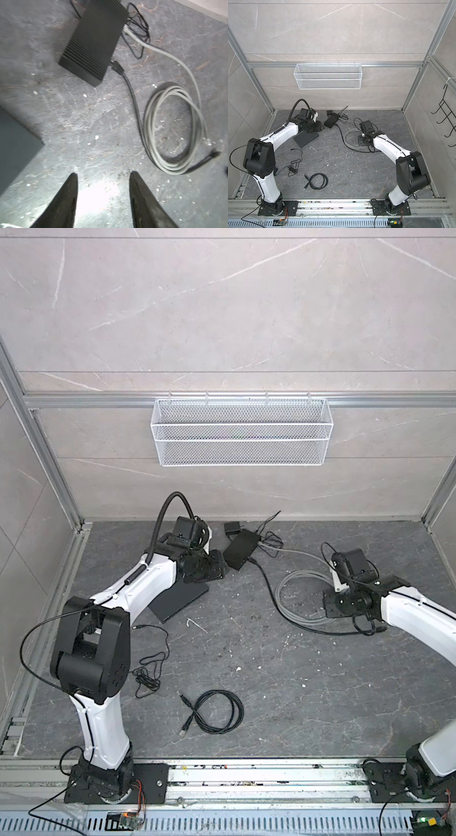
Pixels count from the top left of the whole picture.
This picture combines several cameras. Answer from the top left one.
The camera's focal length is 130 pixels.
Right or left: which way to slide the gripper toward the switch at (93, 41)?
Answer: Looks like left.
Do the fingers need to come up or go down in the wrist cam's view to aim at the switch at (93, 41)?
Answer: Up, toward the switch at (93, 41).
